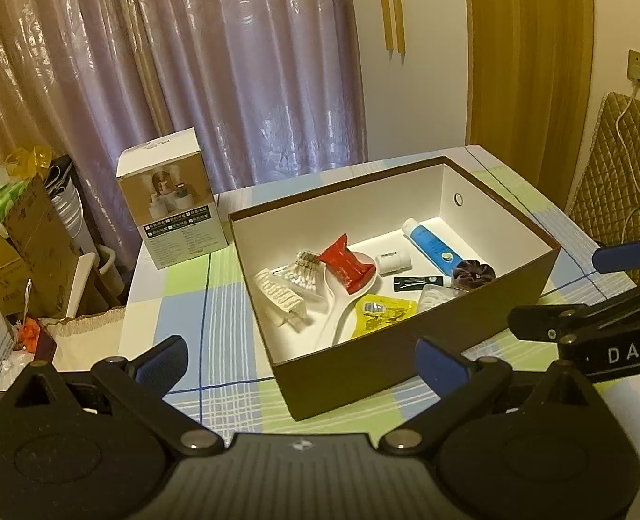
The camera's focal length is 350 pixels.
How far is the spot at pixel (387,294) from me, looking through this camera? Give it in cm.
46.8 cm.
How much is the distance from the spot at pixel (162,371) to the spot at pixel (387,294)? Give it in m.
0.391 m.
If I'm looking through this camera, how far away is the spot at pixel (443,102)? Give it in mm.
836 mm.
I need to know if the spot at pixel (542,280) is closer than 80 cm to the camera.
Yes.
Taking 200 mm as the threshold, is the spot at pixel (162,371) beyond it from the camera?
No.
